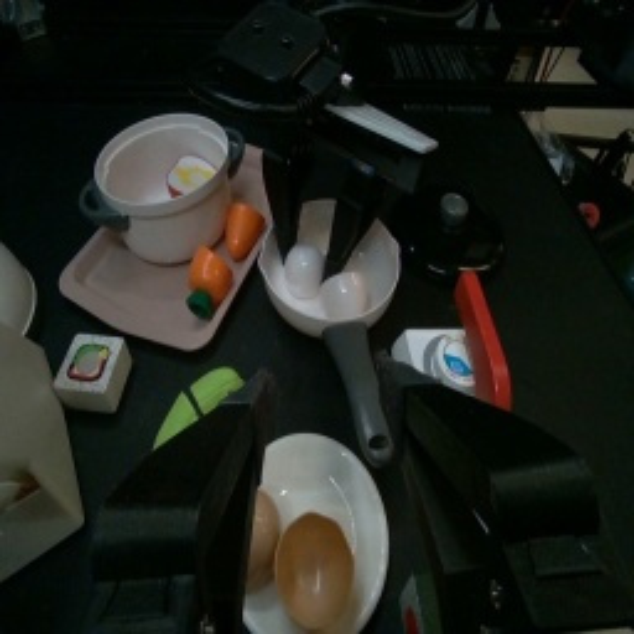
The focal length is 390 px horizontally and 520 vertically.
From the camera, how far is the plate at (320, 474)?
0.269 meters
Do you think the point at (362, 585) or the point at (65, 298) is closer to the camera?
the point at (362, 585)
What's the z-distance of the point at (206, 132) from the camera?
0.397 meters
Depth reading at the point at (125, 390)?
0.306 meters
